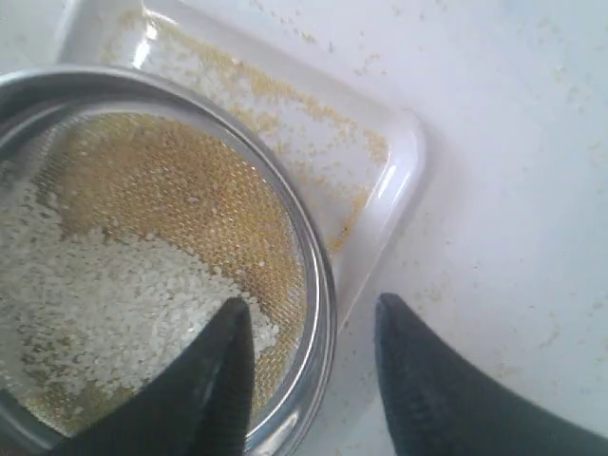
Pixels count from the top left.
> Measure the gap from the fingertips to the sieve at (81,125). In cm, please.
My estimate: 16.8 centimeters.
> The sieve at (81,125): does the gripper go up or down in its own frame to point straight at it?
It's up.
